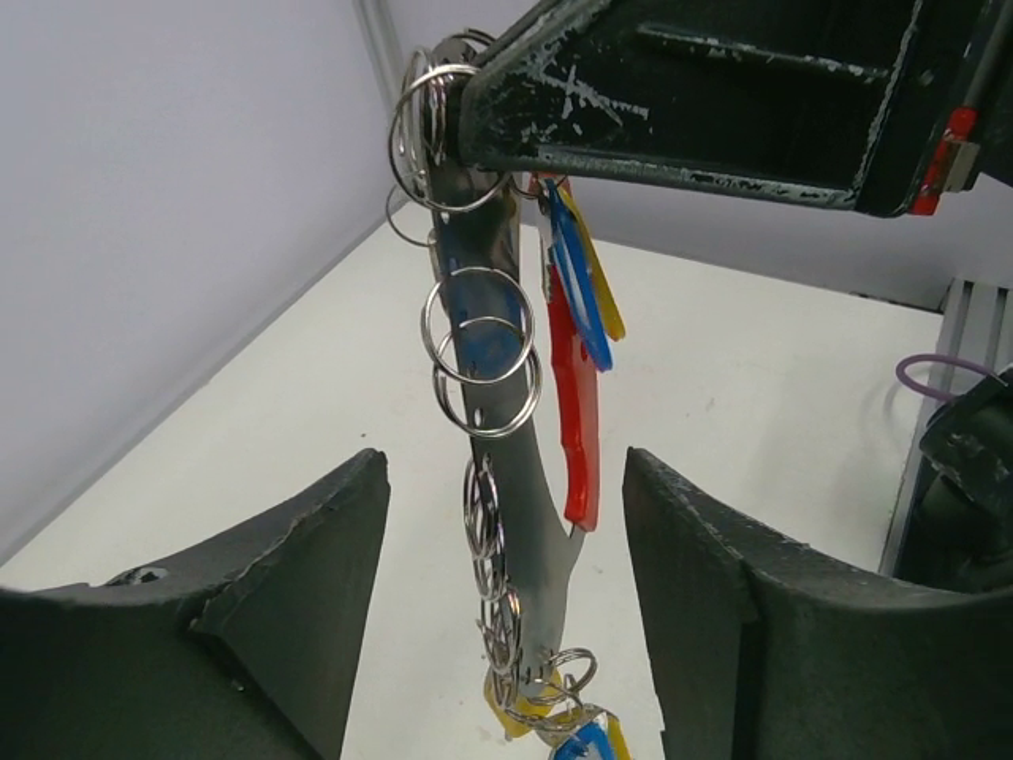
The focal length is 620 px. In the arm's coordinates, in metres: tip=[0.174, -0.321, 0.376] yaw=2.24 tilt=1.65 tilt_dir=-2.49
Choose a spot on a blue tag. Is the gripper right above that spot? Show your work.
Blue tag: pixel (567, 249)
Spot straight below the gripper: (507, 461)
Error right in the picture ≈ 0.019 m
Error up in the picture ≈ 0.017 m
Picture right, in the arm's axes = (cos(yaw), sin(yaw)) = (cos(2.24), sin(2.24)) = (-0.620, 0.784)
Picture up, in the arm's axes = (-sin(yaw), cos(yaw)) = (-0.784, -0.620)
Move = error right · picture right + error up · picture up = 0.019 · (-0.620, 0.784) + 0.017 · (-0.784, -0.620) = (-0.025, 0.004) m
Target = tip + move = (0.174, -0.321) + (-0.025, 0.004) = (0.149, -0.317) m
Length of the move = √((-0.025)² + 0.004²) = 0.025 m
Lined up (within 0.02 m)? 0.025 ≥ 0.02, so no
